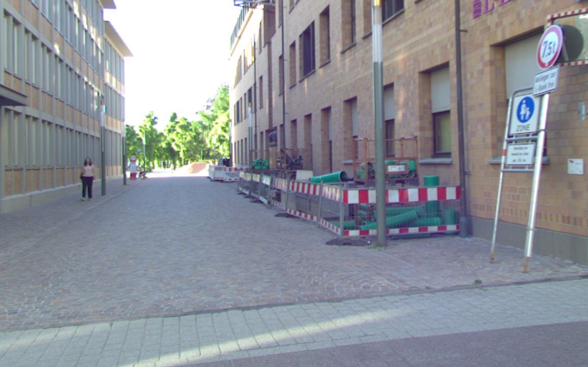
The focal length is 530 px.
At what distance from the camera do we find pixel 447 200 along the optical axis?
1027cm

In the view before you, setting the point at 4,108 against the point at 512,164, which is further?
the point at 4,108

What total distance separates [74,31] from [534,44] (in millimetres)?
27504

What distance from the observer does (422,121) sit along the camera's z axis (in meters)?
12.5

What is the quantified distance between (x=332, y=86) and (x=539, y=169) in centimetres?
1199

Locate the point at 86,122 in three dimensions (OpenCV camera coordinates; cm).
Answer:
(-1297, -375, 3365)

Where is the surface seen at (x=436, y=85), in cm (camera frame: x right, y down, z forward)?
(332, -223, 1218)

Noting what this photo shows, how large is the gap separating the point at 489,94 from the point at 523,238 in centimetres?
261

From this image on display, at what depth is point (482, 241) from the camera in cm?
994

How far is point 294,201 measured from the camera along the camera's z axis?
1600cm

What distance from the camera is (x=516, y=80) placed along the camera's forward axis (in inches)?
366

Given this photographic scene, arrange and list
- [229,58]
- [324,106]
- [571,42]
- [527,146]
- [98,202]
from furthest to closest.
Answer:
[229,58], [98,202], [324,106], [527,146], [571,42]

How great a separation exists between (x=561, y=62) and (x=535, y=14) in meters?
1.51

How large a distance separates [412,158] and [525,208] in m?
2.85

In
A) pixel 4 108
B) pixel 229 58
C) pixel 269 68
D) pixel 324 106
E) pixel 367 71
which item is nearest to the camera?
pixel 367 71

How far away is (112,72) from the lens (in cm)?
4976

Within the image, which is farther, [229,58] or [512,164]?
[229,58]

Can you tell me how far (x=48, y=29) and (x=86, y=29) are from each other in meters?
10.2

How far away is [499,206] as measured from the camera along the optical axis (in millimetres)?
9487

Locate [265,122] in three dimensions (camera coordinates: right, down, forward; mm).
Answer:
(-1814, -3855, 34637)

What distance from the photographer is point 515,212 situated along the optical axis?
8.93 m

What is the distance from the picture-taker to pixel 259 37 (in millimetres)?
36891

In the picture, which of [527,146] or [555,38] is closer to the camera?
[555,38]
